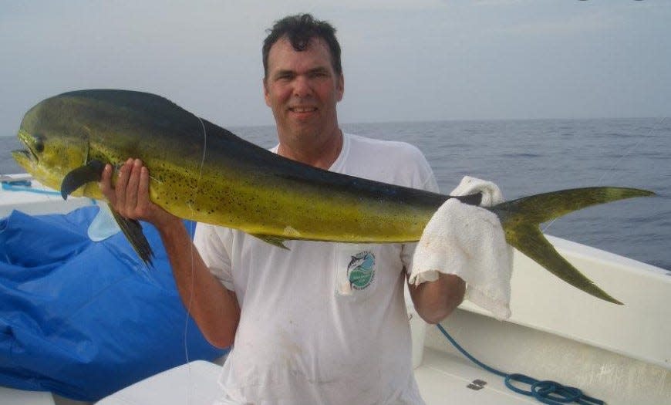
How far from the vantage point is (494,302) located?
169 cm

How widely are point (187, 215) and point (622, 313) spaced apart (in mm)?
2662

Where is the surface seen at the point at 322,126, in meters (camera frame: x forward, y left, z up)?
(2.11, 0.04, 0.26)

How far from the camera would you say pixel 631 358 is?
3627 millimetres

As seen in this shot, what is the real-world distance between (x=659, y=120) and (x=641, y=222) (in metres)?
4.74

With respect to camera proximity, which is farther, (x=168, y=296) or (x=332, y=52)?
(x=168, y=296)

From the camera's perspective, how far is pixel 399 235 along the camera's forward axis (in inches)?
71.6

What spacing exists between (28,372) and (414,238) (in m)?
2.19

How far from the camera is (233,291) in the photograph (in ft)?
7.70

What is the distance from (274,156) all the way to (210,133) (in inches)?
8.1

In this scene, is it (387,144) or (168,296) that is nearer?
(387,144)

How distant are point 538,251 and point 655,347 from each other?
6.71 feet

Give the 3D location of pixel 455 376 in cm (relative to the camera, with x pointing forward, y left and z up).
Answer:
(405, -80, -116)

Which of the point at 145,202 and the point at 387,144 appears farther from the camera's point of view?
the point at 387,144

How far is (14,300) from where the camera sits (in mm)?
3096

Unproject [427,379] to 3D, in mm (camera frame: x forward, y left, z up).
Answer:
(3961, -604, -1162)

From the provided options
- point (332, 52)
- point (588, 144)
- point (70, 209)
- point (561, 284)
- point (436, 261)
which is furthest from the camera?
point (588, 144)

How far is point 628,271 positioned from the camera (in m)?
3.41

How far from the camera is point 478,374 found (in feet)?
13.5

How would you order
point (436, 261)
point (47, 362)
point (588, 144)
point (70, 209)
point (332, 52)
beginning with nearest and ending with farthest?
1. point (436, 261)
2. point (332, 52)
3. point (47, 362)
4. point (70, 209)
5. point (588, 144)

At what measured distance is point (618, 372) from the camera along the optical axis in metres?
3.70

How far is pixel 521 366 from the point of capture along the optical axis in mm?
4121

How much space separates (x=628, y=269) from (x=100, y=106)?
294 centimetres
